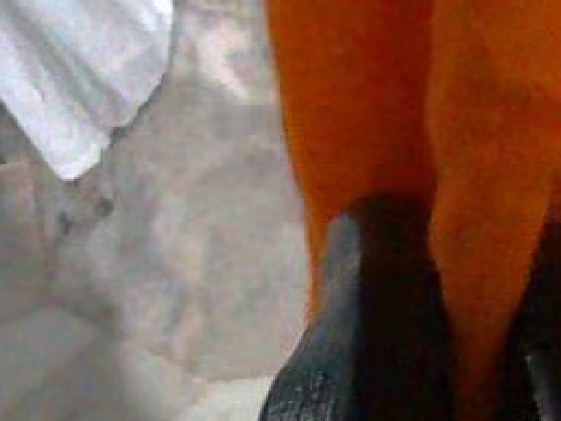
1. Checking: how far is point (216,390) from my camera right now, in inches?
29.7 inches
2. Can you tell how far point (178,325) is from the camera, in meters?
0.793 meters
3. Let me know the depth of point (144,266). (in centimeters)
83.0 centimeters
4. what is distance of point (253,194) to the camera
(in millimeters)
838 millimeters
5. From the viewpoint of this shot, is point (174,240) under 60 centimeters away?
No
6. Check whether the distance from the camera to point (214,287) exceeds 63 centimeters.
Yes
